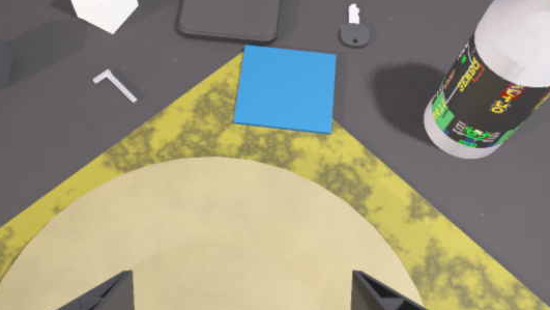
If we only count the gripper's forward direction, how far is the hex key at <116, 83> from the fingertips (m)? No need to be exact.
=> 0.22
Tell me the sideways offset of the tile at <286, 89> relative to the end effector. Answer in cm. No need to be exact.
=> right 3
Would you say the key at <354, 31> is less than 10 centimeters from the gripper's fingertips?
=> no
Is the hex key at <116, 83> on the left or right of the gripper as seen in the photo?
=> left
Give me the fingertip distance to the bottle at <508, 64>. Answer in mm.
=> 200
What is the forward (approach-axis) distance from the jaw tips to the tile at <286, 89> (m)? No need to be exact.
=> 0.21
